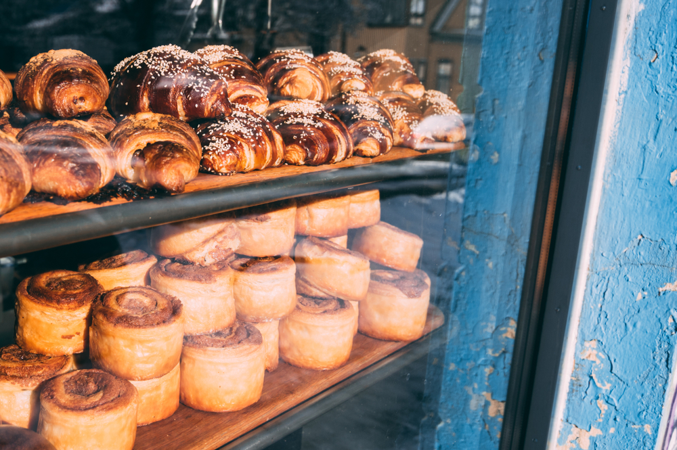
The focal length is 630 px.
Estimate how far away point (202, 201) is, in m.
0.564
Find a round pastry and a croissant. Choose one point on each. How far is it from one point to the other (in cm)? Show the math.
Round pastry: pixel (136, 333), depth ≈ 60.9 cm
Croissant: pixel (168, 86), depth ≈ 63.2 cm
Gap across the image ≈ 24.5 cm
Depth gap = 63.2 - 60.9 = 2.3 cm
Straight-line distance = √(gap across the image² + depth gap²) = √(24.5² + 2.3²) = 24.6 cm
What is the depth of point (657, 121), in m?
0.725
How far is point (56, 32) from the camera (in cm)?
79.8
